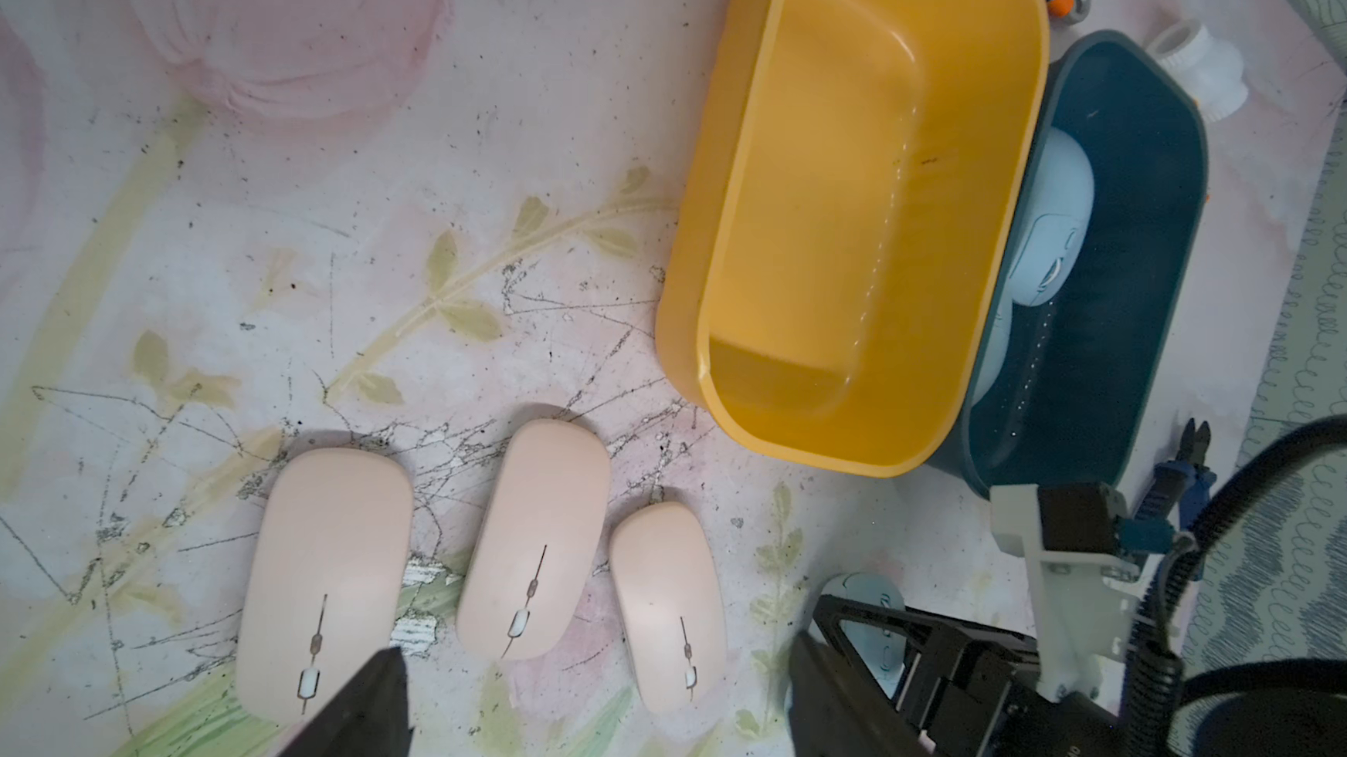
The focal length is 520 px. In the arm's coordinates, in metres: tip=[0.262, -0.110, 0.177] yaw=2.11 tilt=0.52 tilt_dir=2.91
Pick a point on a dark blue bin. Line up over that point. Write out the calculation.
Dark blue bin: pixel (1053, 426)
Going straight down, the gripper lands at: (474, 464)
Gap right in the image ≈ 0.389 m
Gap up in the image ≈ -0.004 m
Image right, in the arm's axes = (cos(yaw), sin(yaw)) = (cos(2.11), sin(2.11)) = (-0.513, 0.858)
Image up, in the arm's axes = (-sin(yaw), cos(yaw)) = (-0.858, -0.513)
Move = gap right × image right + gap up × image up = 0.389 × (-0.513, 0.858) + (-0.004) × (-0.858, -0.513) = (-0.196, 0.336) m
Target = tip + move = (0.262, -0.110) + (-0.196, 0.336) = (0.066, 0.226) m
Distance to move = √((-0.196)² + 0.336²) = 0.389 m
Lined up to begin with (within 0.02 m)? 0.389 ≥ 0.02, so no
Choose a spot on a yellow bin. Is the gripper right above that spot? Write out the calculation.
Yellow bin: pixel (877, 82)
Going straight down, the gripper lands at: (474, 464)
Gap right in the image ≈ 0.228 m
Gap up in the image ≈ 0.191 m
Image right, in the arm's axes = (cos(yaw), sin(yaw)) = (cos(2.11), sin(2.11)) = (-0.513, 0.858)
Image up, in the arm's axes = (-sin(yaw), cos(yaw)) = (-0.858, -0.513)
Move = gap right × image right + gap up × image up = 0.228 × (-0.513, 0.858) + 0.191 × (-0.858, -0.513) = (-0.281, 0.098) m
Target = tip + move = (0.262, -0.110) + (-0.281, 0.098) = (-0.019, -0.012) m
Distance to move = √((-0.281)² + 0.098²) = 0.298 m
Lined up (within 0.02 m)? 0.298 ≥ 0.02, so no
